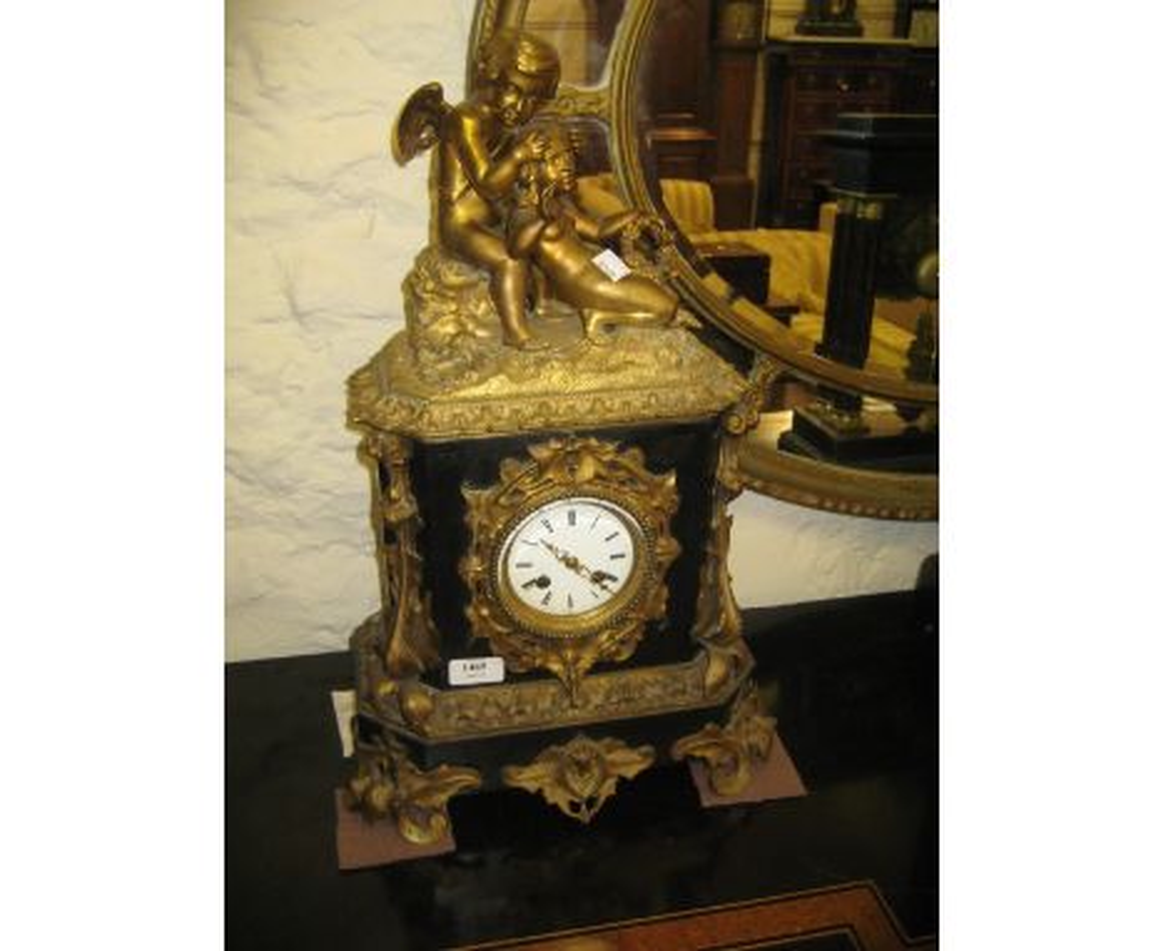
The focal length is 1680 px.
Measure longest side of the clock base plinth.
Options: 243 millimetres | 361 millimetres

243 millimetres

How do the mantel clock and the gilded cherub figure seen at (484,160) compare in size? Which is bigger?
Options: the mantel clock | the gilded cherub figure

the mantel clock

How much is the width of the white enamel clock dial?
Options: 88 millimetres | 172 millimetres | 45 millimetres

88 millimetres

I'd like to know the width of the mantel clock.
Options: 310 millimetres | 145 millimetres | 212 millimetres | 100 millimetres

212 millimetres

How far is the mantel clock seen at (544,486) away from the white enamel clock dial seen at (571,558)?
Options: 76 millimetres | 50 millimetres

50 millimetres

